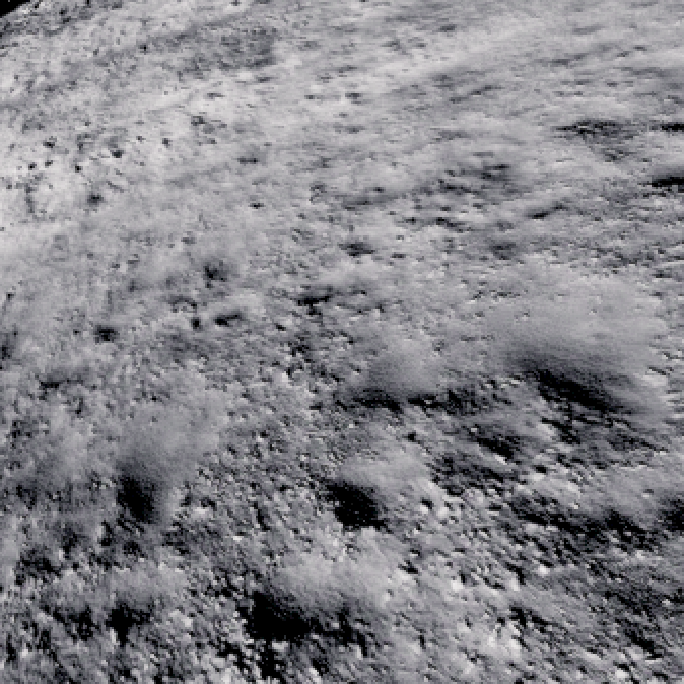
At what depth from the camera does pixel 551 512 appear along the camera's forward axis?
4.65m

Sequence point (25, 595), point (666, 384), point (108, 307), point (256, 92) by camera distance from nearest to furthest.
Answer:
point (666, 384)
point (25, 595)
point (108, 307)
point (256, 92)

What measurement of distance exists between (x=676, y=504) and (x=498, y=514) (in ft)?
3.51

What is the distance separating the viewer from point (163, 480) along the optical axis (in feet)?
21.1

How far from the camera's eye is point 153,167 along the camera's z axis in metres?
14.8

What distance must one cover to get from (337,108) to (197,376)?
7.44 m

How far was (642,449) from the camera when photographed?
15.6 ft

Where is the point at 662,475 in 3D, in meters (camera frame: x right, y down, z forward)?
(2.01, 0.82, 4.55)

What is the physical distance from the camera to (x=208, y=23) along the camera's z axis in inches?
886

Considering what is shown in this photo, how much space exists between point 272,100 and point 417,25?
363 centimetres

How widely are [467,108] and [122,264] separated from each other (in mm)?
6523

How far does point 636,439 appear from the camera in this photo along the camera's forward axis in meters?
4.83

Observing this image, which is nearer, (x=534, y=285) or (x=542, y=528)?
(x=542, y=528)

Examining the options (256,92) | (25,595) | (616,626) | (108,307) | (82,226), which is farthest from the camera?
(256,92)

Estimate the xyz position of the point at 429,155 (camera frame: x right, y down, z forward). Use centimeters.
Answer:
(127, -285, 970)

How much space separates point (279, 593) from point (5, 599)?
2.86 m

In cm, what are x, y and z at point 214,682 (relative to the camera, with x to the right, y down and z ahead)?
(-89, 226, 460)

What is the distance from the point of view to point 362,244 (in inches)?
338

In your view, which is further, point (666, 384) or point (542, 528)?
point (666, 384)

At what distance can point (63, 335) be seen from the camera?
10.1 m

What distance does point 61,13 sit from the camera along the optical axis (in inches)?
1677

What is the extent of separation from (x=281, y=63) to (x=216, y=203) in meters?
6.46

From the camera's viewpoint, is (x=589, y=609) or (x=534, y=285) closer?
(x=589, y=609)
